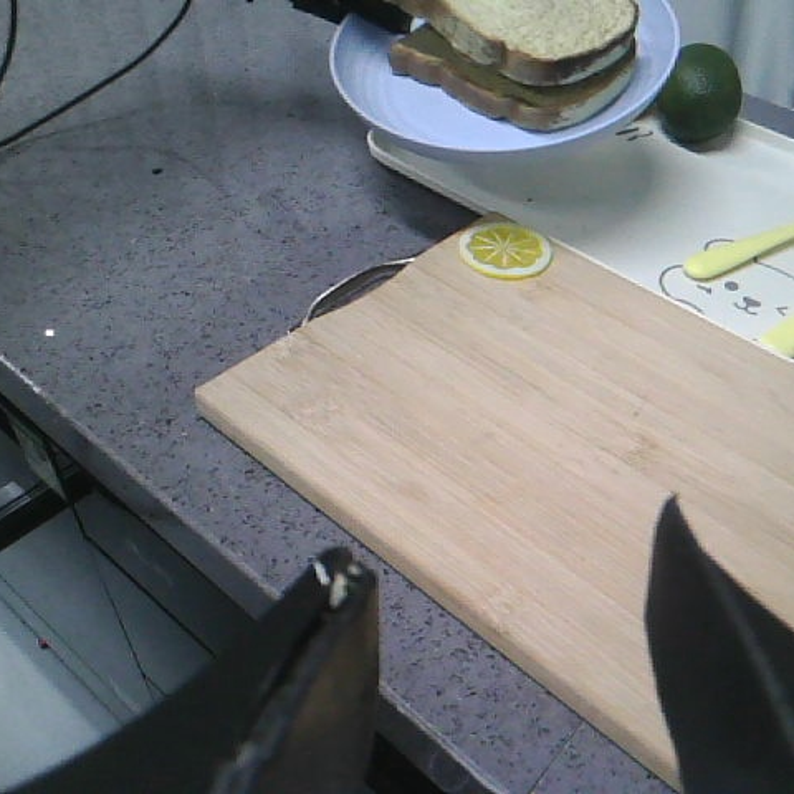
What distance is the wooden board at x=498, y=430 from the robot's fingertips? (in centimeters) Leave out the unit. 28.1
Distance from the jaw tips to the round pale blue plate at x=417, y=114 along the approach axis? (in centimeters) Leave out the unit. 44.2
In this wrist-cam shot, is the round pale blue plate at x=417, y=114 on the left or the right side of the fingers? left
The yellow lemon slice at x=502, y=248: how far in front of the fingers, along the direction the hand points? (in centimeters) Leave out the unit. 39.9
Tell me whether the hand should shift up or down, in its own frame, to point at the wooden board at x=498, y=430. down
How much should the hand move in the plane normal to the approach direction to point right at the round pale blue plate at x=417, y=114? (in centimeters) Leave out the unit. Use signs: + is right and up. [-5.3, 4.5]
